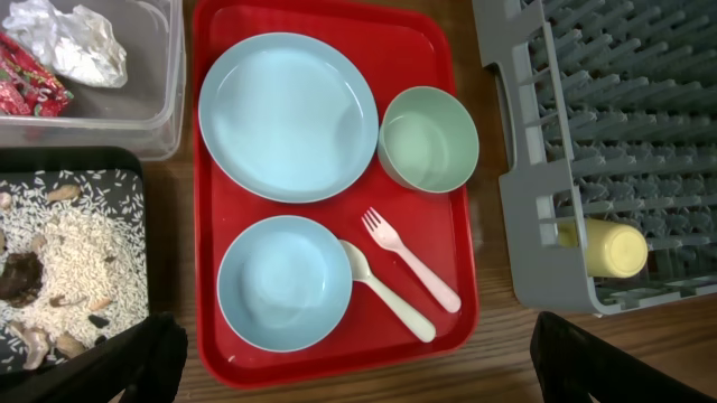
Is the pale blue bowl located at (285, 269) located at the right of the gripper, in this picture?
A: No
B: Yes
A
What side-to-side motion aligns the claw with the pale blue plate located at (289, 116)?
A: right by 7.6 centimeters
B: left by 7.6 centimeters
B
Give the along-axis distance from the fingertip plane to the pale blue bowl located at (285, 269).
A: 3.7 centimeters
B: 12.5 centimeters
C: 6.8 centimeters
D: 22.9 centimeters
D
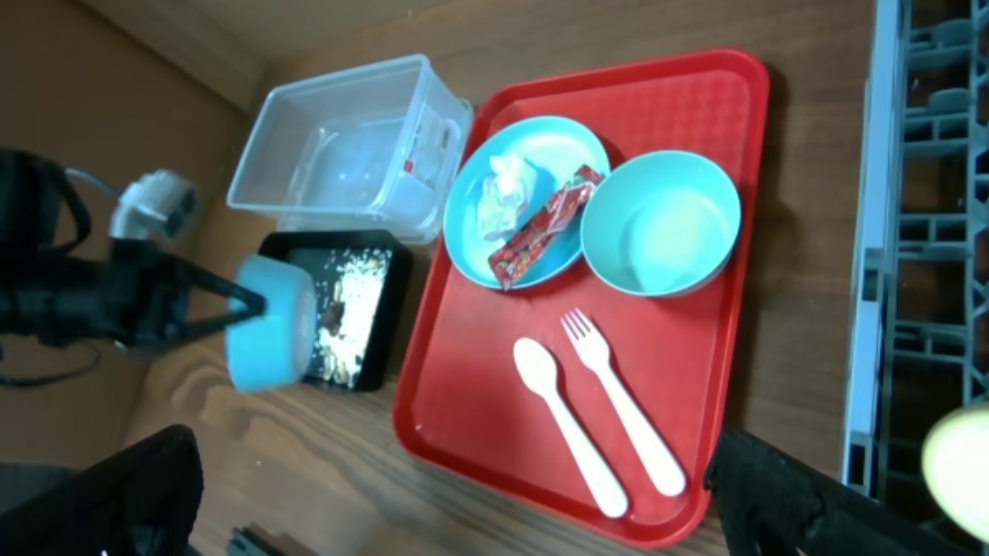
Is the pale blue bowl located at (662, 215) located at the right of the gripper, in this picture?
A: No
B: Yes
B
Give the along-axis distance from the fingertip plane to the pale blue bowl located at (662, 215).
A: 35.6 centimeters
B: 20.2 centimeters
A
